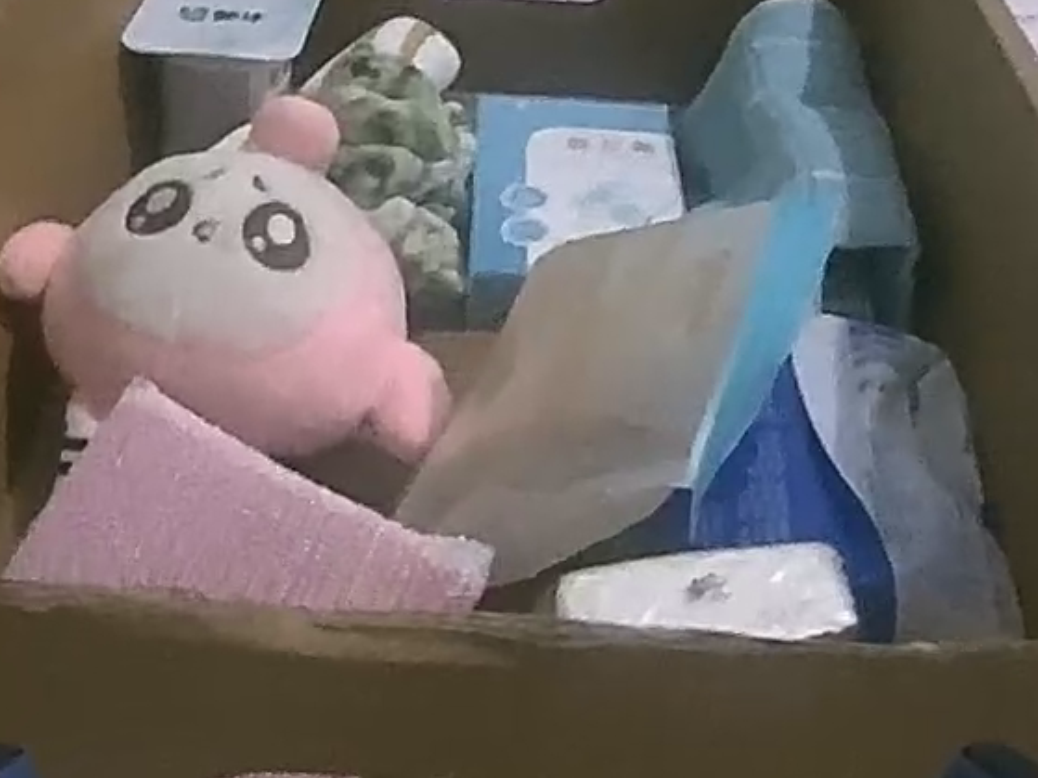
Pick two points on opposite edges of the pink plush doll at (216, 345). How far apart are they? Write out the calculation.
Physical span ≈ 8.7 cm
Endpoints: (94, 409), (393, 255)
Span in the image = √((393 - 94)² + (409 - 255)²) = 336 px
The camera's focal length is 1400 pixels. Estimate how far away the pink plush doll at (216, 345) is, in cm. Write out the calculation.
Depth = focal length · physical span / span in the image = 1400 · 8.7 / 336 = 36.2 cm
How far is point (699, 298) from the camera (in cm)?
29.4
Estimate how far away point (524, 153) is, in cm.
46.5
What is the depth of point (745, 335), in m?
0.284
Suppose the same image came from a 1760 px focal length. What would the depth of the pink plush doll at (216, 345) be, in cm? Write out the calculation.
Depth = focal length · physical span / span in the image = 1760 · 8.7 / 336 = 45.6 cm
